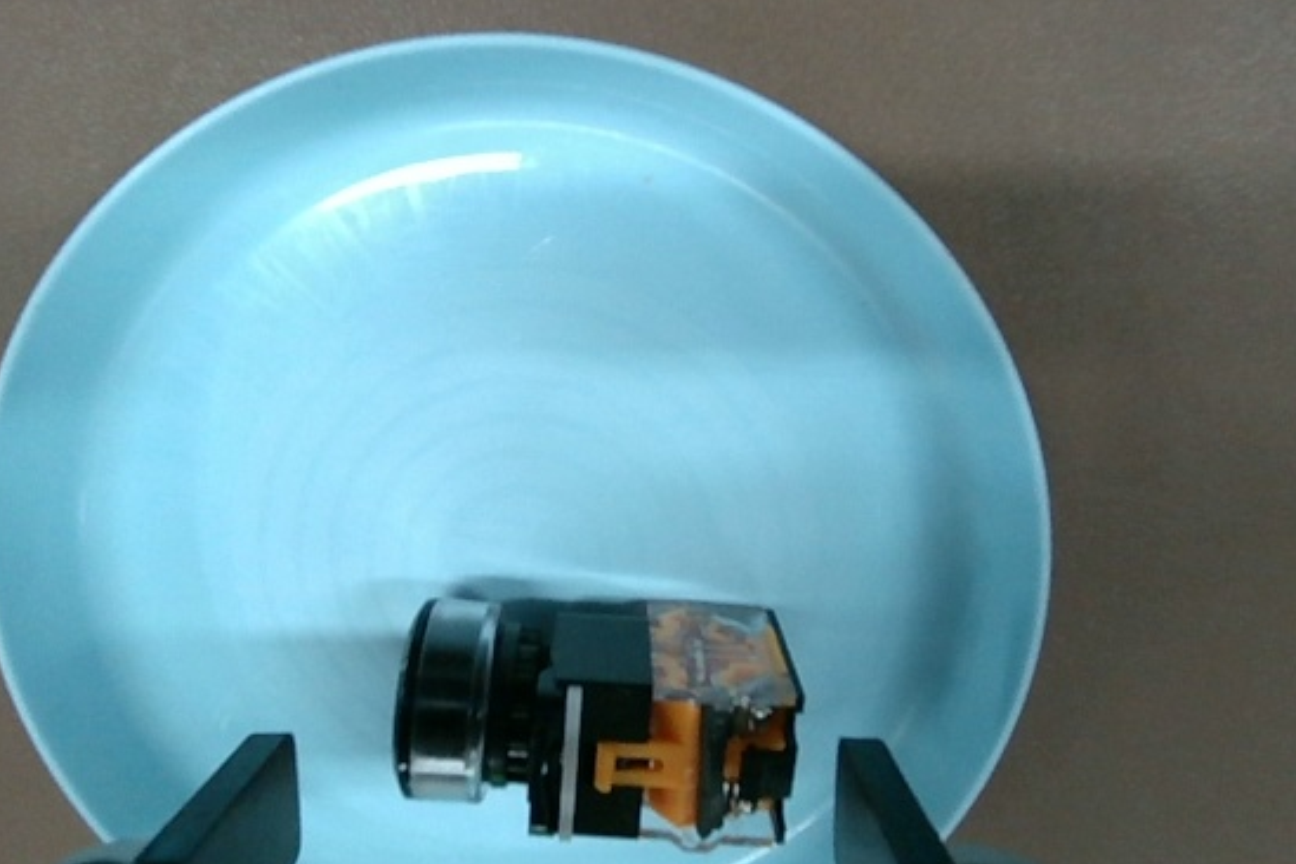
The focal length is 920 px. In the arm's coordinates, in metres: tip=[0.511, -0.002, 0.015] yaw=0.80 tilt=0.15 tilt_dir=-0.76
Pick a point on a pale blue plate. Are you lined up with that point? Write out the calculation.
Pale blue plate: at (522, 336)
Where the gripper would land: (566, 787)
Gap right in the image ~ -0.006 m
Gap up in the image ~ 0.079 m
Image right, in the arm's axes = (cos(yaw), sin(yaw)) = (cos(0.80), sin(0.80)) = (0.697, 0.717)
Image up, in the arm's axes = (-sin(yaw), cos(yaw)) = (-0.717, 0.697)
Move = gap right * image right + gap up * image up = -0.006 * (0.697, 0.717) + 0.079 * (-0.717, 0.697) = (-0.061, 0.051) m
Target = tip + move = (0.511, -0.002) + (-0.061, 0.051) = (0.450, 0.049) m
Length of the move = sqrt((-0.061)**2 + 0.051**2) = 0.080 m
Lined up (within 0.02 m)? 0.080 >= 0.02, so no
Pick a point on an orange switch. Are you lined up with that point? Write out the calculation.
Orange switch: at (619, 718)
Where the gripper would land: (566, 787)
Gap right in the image ~ 0.010 m
Gap up in the image ~ 0.021 m
Image right, in the arm's axes = (cos(yaw), sin(yaw)) = (cos(0.80), sin(0.80)) = (0.697, 0.717)
Image up, in the arm's axes = (-sin(yaw), cos(yaw)) = (-0.717, 0.697)
Move = gap right * image right + gap up * image up = 0.010 * (0.697, 0.717) + 0.021 * (-0.717, 0.697) = (-0.008, 0.022) m
Target = tip + move = (0.511, -0.002) + (-0.008, 0.022) = (0.503, 0.020) m
Length of the move = sqrt((-0.008)**2 + 0.022**2) = 0.023 m
Lined up (within 0.02 m)? 0.023 >= 0.02, so no
